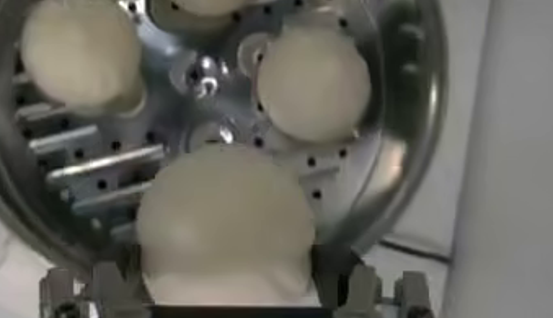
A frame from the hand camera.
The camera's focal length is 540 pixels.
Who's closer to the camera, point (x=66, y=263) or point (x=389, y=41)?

Point (x=66, y=263)

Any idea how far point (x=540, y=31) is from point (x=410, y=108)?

11.2 inches

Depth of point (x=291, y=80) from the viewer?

13.7 inches

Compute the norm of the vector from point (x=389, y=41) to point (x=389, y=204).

4.8 inches

